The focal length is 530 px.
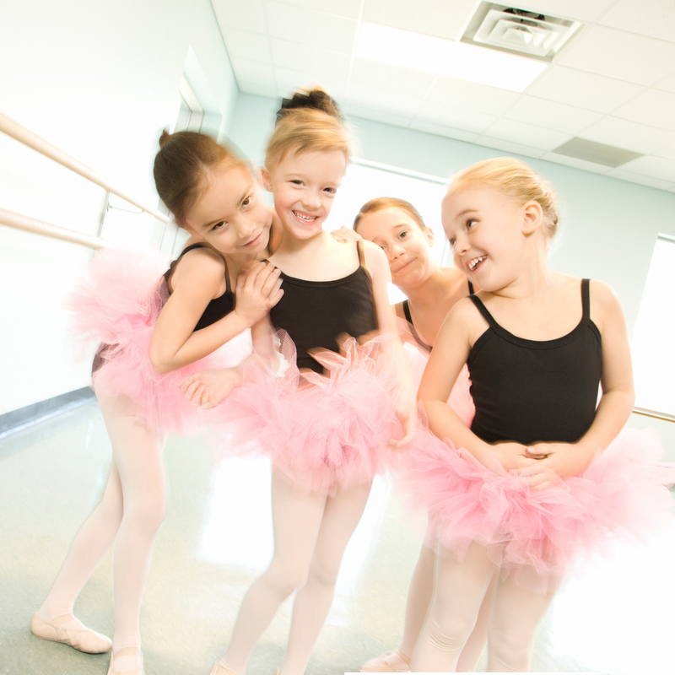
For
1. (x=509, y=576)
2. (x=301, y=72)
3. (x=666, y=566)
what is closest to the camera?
(x=509, y=576)

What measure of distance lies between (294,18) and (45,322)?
8.72ft

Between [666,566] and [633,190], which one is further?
[633,190]

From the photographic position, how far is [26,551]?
54.9 inches

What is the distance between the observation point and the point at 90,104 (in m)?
2.24

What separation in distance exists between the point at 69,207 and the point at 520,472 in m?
2.13

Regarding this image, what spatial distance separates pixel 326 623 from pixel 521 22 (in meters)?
3.37

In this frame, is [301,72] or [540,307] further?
[301,72]

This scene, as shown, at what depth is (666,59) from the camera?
3189mm

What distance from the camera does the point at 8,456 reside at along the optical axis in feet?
6.24

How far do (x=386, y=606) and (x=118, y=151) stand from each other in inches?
94.0

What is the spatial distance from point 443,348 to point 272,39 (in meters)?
3.82

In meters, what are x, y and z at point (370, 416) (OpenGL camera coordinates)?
(0.06, -0.14, -0.93)

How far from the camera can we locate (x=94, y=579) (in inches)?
55.7

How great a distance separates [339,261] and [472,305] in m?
0.28

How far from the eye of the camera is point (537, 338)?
969mm

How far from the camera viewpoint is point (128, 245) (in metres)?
1.27

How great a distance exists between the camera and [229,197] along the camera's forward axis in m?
0.95

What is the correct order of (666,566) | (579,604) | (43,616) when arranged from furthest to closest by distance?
1. (666,566)
2. (579,604)
3. (43,616)

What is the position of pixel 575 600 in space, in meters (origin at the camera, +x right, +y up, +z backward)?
(0.84, -0.93, -1.87)

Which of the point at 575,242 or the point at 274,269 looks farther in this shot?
the point at 575,242

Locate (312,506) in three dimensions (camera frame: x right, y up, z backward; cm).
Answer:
(-5, -31, -98)

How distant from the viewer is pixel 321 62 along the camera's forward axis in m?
4.18
